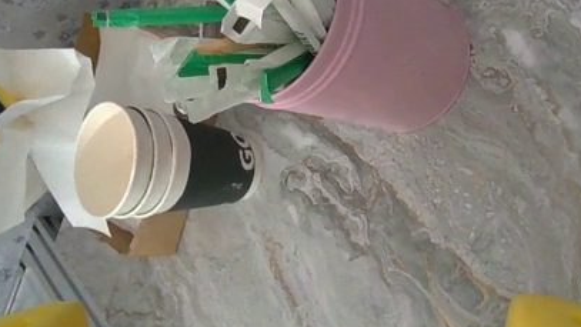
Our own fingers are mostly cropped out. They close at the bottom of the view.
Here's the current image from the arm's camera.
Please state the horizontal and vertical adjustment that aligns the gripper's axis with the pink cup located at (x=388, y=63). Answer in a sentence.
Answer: The alignment correction needed for the pink cup located at (x=388, y=63) in the end effector's frame is 5.5 centimeters right and 3.8 centimeters down.
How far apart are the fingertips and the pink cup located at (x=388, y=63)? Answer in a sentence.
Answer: The straight-line distance between the gripper tips and the pink cup located at (x=388, y=63) is 23.9 centimeters.
